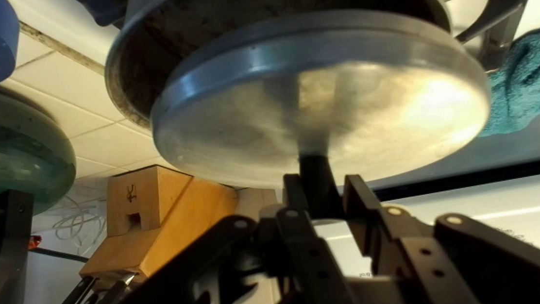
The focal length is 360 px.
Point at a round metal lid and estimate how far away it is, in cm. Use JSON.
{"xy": [356, 87], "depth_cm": 12.0}
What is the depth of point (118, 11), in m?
0.20
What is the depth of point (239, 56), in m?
0.12
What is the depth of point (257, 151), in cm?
16.6
